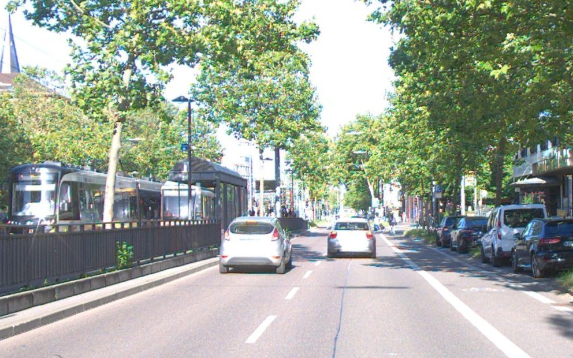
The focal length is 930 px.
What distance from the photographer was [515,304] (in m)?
15.7

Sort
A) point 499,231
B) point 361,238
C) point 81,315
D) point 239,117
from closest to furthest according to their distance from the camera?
point 81,315 → point 499,231 → point 361,238 → point 239,117

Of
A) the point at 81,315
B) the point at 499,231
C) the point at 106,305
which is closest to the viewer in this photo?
the point at 81,315

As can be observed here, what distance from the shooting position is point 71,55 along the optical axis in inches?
888

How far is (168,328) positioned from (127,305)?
3.26 meters

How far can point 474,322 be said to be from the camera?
1304 centimetres

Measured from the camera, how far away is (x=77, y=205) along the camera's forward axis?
40.3 meters

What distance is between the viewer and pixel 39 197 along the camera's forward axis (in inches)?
1612

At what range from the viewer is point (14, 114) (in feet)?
239

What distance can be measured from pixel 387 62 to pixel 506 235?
30.2 ft

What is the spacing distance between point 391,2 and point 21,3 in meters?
9.26

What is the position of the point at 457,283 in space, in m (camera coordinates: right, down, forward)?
(3.68, 2.16, 19.84)

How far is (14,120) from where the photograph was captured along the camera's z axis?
71.9 meters

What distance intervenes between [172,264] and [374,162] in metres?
49.4

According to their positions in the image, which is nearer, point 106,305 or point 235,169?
point 106,305

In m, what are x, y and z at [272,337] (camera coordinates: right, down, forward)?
(-0.17, 1.88, 11.64)

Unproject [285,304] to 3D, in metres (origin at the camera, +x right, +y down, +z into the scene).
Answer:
(-0.03, 2.01, 15.70)

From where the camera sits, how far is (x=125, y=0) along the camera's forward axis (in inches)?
879

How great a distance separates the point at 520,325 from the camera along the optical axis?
41.1 feet

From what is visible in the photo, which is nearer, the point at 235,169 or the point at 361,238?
the point at 361,238

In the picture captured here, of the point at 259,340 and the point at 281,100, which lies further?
the point at 281,100

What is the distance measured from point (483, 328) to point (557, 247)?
10419mm

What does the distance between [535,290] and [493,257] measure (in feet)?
34.1
